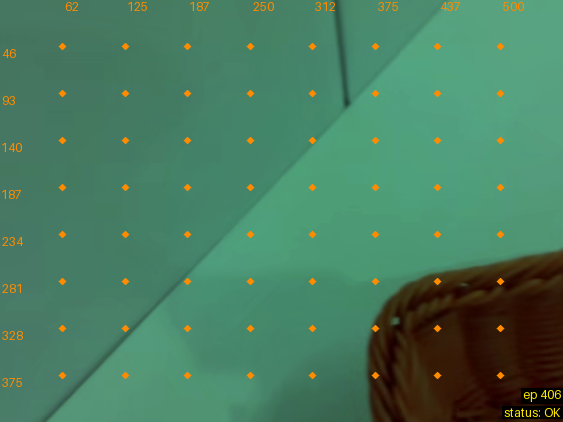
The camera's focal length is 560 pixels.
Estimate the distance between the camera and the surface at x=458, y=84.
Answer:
14.6 inches.
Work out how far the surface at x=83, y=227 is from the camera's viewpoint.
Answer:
9.9 inches.
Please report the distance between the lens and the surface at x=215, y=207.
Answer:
12.8 inches.
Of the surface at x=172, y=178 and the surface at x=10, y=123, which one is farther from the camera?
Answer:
The surface at x=172, y=178.
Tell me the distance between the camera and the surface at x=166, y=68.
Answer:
9.1 inches.
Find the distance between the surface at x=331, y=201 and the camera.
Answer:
13.7 inches.
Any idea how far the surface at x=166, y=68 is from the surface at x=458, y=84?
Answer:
8.5 inches.
